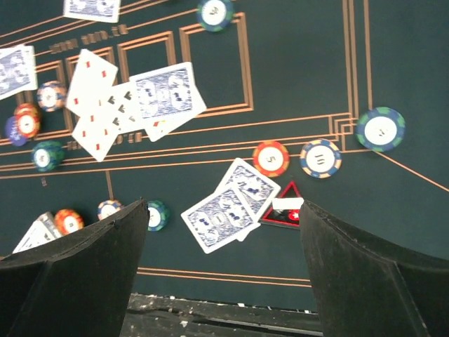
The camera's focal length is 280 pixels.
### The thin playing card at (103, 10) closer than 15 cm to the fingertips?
Nope

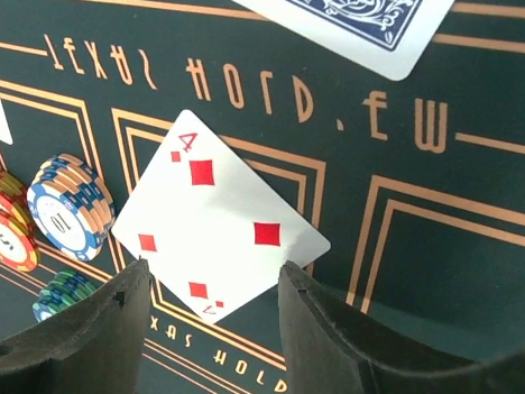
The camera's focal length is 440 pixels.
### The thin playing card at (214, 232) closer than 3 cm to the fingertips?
Yep

